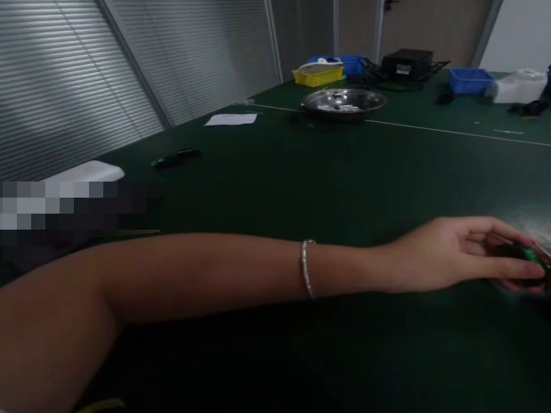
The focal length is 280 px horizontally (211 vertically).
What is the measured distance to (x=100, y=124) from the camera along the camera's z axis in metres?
1.537

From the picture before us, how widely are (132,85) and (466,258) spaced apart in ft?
5.840

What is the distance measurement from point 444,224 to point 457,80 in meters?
0.697

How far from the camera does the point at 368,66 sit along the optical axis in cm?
79.0

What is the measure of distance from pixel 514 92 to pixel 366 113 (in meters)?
0.384

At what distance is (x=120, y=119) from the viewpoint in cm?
157.4

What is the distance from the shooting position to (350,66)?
32.31 inches

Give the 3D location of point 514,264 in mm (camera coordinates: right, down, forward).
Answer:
(182, 60, 205)

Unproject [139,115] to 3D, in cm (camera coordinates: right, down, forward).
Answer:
(-77.9, -70.0, 162.0)

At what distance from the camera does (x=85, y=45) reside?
117.7cm

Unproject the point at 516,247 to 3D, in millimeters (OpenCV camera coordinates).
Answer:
(202, 47, 220)

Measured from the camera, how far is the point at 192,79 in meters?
1.638

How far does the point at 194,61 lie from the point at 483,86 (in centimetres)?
166.4

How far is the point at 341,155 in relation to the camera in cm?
52.6

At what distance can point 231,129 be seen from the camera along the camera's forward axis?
59.5cm

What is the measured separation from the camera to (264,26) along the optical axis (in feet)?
5.775
